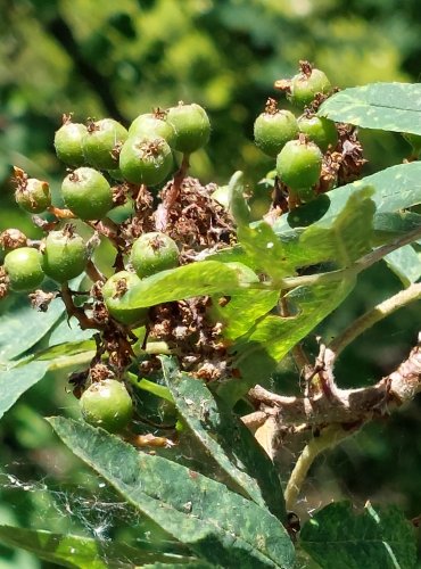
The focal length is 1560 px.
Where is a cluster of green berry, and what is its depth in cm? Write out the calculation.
Location: (298, 133)
Opposite edges: (292, 206), (302, 62)
Size in pixels = √((302 - 292)² + (206 - 62)²) = 144 px
Physical size ≈ 2.4 cm
Depth = focal length · physical size / size in pixels = 1560 · 2.4 / 144 = 26.0 cm
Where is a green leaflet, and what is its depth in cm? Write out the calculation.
Location: (225, 439)
Opposite edges: (161, 357), (286, 517)
Size in pixels = √((286 - 161)² + (517 - 357)²) = 203 px
Physical size ≈ 3.2 cm
Depth = focal length · physical size / size in pixels = 1560 · 3.2 / 203 = 24.6 cm
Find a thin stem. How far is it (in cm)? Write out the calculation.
Location: (310, 458)
Opposite edges: (286, 506), (337, 425)
Size in pixels = √((337 - 286)² + (506 - 425)²) = 96 px
Physical size ≈ 1.7 cm
Depth = focal length · physical size / size in pixels = 1560 · 1.7 / 96 = 27.6 cm
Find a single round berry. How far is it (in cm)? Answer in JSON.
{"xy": [118, 294], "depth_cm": 23.9}
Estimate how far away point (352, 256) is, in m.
0.23
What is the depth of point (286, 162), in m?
0.25
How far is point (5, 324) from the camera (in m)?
0.33
